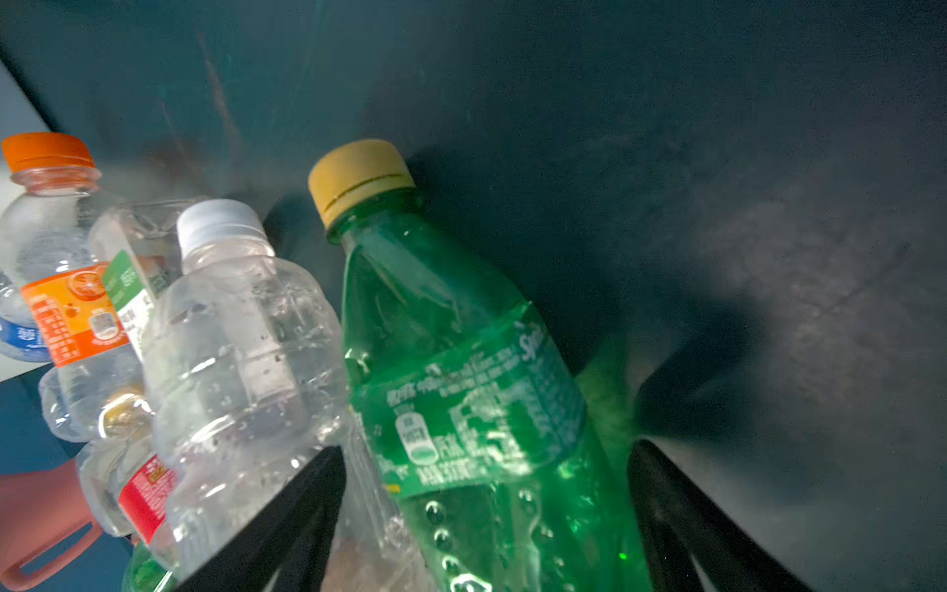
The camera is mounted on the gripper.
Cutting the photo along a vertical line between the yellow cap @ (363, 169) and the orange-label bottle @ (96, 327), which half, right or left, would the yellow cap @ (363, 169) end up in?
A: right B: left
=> A: right
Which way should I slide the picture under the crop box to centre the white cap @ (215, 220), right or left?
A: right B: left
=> A: right
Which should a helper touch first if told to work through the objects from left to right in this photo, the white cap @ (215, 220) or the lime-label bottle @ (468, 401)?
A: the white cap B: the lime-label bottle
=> A: the white cap
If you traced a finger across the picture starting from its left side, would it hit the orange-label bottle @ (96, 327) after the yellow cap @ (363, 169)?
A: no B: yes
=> A: no
